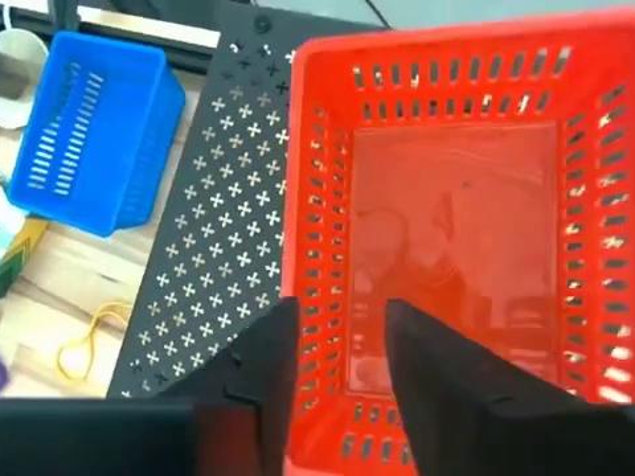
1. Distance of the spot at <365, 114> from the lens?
I'd say 18 cm.
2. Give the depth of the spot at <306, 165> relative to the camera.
Around 15 cm.
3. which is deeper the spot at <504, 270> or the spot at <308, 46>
The farther one is the spot at <504, 270>.
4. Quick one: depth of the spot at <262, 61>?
Roughly 22 cm from the viewpoint.
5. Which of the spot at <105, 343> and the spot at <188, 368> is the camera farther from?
Probably the spot at <105, 343>.
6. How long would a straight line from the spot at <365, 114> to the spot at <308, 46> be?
They're about 4 cm apart.
